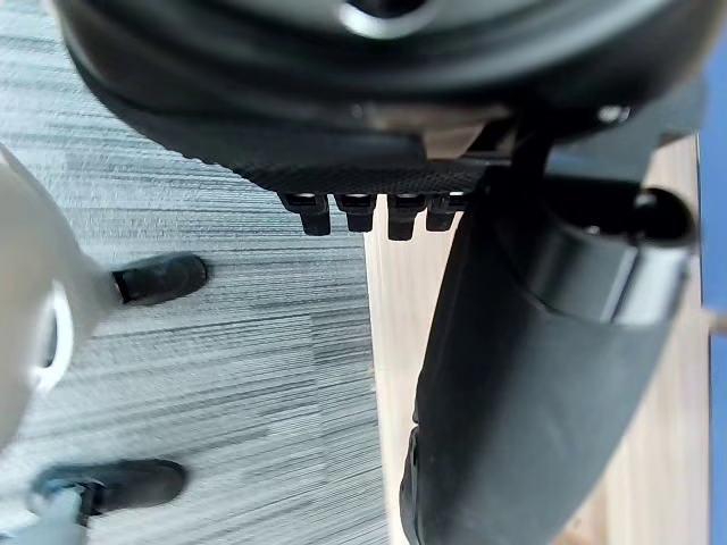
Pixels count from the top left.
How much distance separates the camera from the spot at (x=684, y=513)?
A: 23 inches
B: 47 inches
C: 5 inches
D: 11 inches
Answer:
D
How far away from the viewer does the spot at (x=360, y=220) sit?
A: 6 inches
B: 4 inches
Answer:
A
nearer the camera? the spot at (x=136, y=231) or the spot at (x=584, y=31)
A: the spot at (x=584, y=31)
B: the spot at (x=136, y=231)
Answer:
A
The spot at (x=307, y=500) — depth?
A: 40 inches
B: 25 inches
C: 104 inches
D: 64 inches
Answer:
B
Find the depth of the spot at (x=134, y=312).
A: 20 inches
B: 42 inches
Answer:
A
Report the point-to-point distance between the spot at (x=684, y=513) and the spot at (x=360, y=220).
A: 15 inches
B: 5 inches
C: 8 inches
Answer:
A
